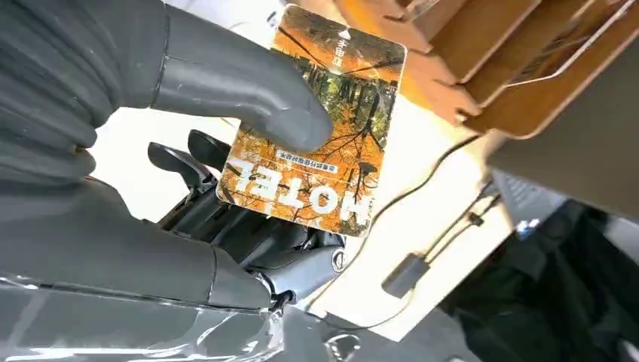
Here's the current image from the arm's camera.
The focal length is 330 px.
which one is more distant the spot at pixel [557, 38] or the spot at pixel [438, 213]
A: the spot at pixel [557, 38] B: the spot at pixel [438, 213]
-> B: the spot at pixel [438, 213]
What's farther from the viewpoint: the spot at pixel [575, 256] or the spot at pixel [437, 260]?
A: the spot at pixel [575, 256] B: the spot at pixel [437, 260]
-> A: the spot at pixel [575, 256]
Less than 600mm between the lens and the spot at pixel [622, 140]?
A: No B: Yes
-> B: Yes
